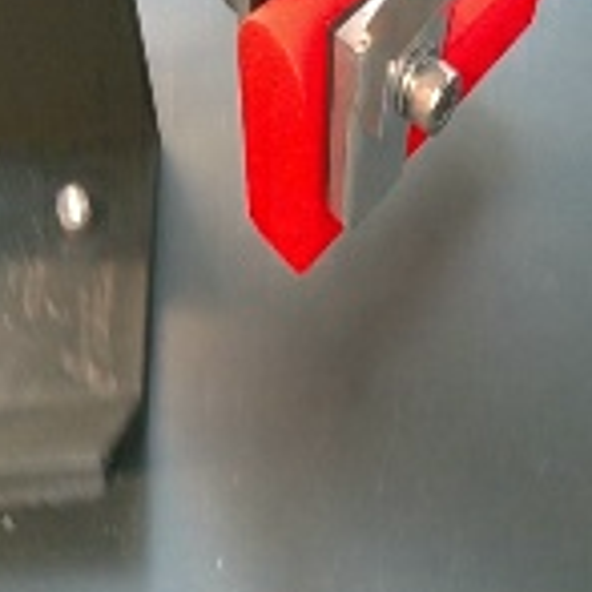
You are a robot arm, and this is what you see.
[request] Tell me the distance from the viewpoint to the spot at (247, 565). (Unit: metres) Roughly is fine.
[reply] 0.15 metres
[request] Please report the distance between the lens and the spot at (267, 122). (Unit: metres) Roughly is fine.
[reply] 0.13 metres
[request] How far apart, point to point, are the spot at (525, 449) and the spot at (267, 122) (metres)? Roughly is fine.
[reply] 0.09 metres
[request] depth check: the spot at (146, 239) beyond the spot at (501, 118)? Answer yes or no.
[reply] no
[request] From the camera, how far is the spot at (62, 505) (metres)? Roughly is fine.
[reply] 0.16 metres
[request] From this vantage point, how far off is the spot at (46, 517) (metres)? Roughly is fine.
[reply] 0.16 metres
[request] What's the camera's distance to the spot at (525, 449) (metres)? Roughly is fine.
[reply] 0.17 metres
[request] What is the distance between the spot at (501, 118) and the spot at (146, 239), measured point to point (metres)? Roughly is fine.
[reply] 0.12 metres
